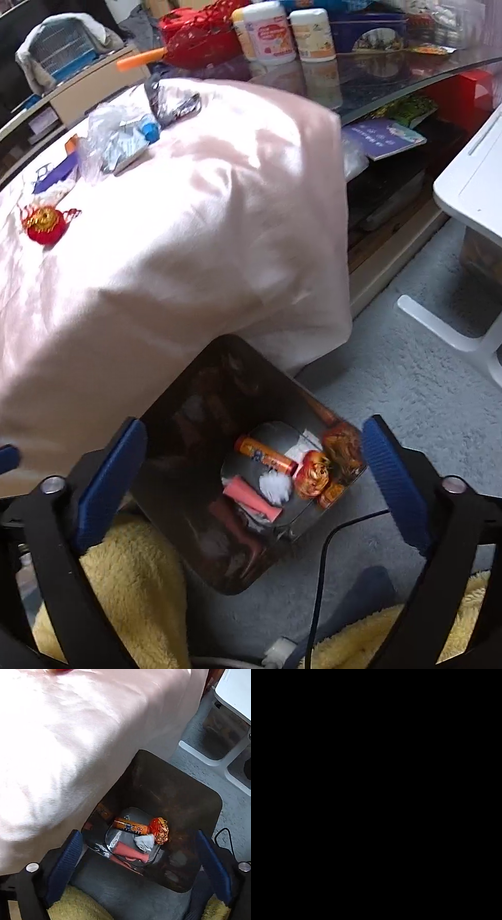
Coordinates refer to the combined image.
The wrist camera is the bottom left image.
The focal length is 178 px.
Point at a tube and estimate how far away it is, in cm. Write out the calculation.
Position in the image: (130, 826)
Endpoints: (114, 821), (149, 832)
Size in pixels = √((149 − 114)² + (832 − 821)²) = 37 px
Actual size ≈ 10.0 cm
Distance from the camera = focal length × actual size ÷ size in pixels = 178 × 10.0 ÷ 37 = 48.1 cm
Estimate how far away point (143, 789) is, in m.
0.401
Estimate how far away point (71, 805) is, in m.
0.128
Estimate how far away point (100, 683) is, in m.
0.152
